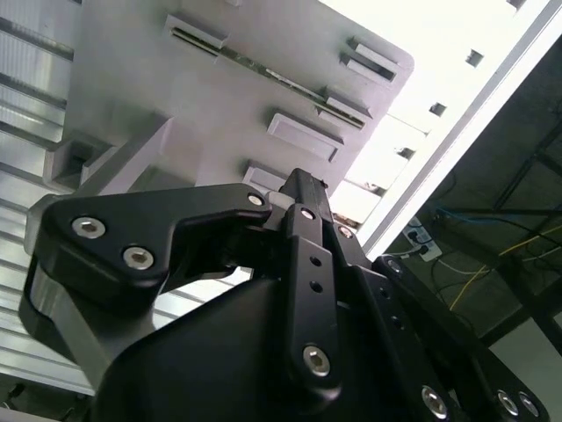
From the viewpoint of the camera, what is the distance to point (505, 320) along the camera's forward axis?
1.56 metres

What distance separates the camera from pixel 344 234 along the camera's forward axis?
0.13 metres

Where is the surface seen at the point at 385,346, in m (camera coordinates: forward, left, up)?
(0.077, -0.024, -0.031)

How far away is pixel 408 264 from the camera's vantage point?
138.6cm

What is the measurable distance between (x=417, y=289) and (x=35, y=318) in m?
0.11

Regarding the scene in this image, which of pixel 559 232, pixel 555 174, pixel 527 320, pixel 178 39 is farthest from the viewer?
pixel 527 320

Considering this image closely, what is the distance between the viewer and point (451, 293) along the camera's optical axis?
146.5 cm

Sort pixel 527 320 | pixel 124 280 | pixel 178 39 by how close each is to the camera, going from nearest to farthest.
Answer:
pixel 124 280 → pixel 178 39 → pixel 527 320

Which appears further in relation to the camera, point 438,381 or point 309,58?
point 309,58

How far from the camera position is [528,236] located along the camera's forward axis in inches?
49.52

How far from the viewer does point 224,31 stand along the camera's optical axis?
0.23 metres

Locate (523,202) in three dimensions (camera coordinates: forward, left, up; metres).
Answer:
(1.190, -0.844, 0.019)

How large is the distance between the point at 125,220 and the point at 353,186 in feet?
0.79

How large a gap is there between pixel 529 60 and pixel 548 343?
1596 mm

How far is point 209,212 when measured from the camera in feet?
0.33

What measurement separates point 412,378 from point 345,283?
0.126 ft

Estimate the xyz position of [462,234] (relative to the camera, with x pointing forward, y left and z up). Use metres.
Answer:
(1.261, -0.666, -0.095)

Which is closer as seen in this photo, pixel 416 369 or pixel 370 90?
pixel 416 369

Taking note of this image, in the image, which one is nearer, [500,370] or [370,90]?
[500,370]

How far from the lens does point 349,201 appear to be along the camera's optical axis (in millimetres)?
307

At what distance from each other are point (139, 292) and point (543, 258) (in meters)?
1.61

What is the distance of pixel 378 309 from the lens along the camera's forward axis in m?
0.09

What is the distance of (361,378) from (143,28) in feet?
0.81
